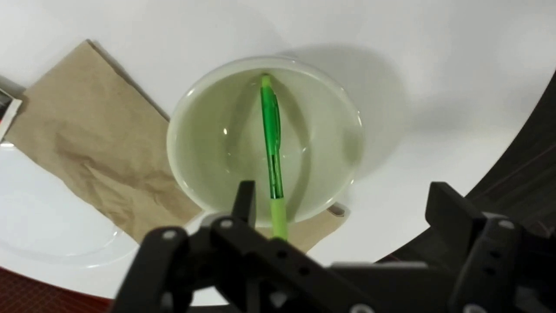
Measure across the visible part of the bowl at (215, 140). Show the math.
Real size: about 12.9 cm
Edge pixels: (174, 113), (357, 166)
Size in pixels = sqrt((357 - 174)^2 + (166 - 113)^2) = 191 px
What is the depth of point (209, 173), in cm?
24.4
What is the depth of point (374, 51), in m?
0.245
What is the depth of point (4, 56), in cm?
22.7
